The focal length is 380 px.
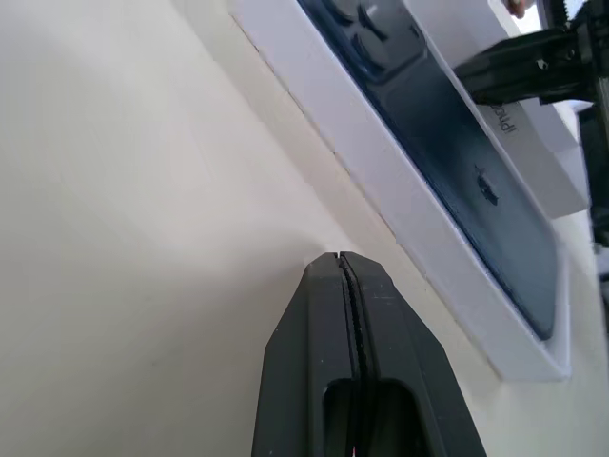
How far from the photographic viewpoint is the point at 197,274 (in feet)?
0.268

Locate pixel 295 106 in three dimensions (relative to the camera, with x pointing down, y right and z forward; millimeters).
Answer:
(-39, -3, 119)

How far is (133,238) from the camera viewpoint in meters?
0.077

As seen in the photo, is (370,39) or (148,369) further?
(370,39)

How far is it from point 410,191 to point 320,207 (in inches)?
1.12

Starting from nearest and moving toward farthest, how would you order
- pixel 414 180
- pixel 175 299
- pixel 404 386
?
pixel 404 386 → pixel 175 299 → pixel 414 180

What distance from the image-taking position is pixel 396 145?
111mm

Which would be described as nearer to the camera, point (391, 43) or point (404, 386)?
point (404, 386)

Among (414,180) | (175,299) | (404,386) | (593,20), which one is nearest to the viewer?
(404,386)

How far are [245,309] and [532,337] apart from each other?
96 millimetres

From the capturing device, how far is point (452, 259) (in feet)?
0.387

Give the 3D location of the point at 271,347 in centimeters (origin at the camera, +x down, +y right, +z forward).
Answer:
(2.0, -0.6, 6.5)

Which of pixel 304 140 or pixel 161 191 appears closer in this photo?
pixel 161 191

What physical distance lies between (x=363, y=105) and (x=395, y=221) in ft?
0.126

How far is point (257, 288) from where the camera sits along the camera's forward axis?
0.090 m

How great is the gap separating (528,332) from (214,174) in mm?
109

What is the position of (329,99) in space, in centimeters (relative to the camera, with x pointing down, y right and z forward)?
(-3.9, 0.8, 11.3)

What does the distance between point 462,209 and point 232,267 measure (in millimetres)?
76

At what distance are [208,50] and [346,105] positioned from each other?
0.140 feet

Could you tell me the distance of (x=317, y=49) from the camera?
0.107m

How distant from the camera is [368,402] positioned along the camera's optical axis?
5.9cm

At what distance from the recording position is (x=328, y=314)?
6.6 cm

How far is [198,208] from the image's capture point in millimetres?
87
